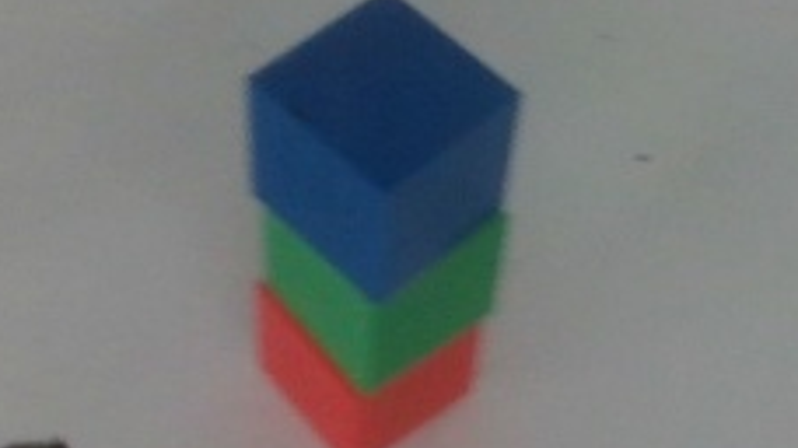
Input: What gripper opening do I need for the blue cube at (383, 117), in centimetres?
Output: 6.9
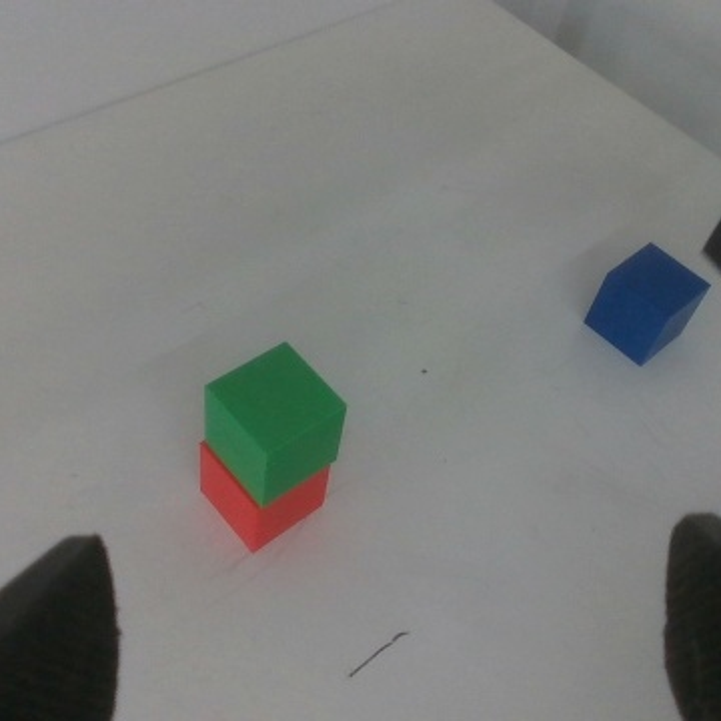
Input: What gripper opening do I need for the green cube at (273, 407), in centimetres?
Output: 6.7
